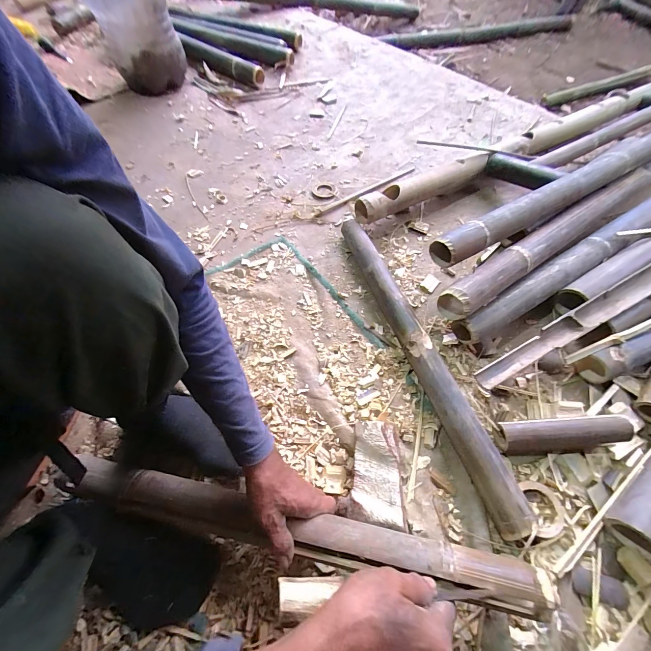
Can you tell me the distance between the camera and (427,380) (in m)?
0.528

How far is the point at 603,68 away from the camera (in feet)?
4.663

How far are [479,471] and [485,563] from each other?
0.384 ft

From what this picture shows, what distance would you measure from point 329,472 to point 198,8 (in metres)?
1.927

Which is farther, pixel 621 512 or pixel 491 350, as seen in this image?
pixel 491 350

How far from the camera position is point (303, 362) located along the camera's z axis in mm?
590

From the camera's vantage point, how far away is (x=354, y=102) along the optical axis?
1.052 meters

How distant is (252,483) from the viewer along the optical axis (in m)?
0.365

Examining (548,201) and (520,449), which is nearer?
(520,449)

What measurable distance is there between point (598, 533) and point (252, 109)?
132.6cm

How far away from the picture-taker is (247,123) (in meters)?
0.977

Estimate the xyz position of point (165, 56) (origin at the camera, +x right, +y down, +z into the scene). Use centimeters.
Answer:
(-50.1, -84.3, 95.1)

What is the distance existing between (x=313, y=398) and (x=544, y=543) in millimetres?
401

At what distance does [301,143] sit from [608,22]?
6.495 feet

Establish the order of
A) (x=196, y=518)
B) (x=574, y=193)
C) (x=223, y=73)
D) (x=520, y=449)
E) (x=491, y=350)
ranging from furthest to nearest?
(x=223, y=73)
(x=574, y=193)
(x=491, y=350)
(x=520, y=449)
(x=196, y=518)

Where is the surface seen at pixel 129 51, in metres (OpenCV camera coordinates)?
(-0.599, -0.837, 0.926)

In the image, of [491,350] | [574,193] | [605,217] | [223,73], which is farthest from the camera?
[223,73]

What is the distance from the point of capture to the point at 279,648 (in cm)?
22.9

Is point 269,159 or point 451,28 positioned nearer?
point 269,159

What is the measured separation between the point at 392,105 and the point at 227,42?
0.684 meters

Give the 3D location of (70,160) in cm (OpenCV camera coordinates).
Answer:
(-14.8, -9.5, 17.6)

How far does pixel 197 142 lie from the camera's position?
0.932m

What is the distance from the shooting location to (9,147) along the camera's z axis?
154 mm
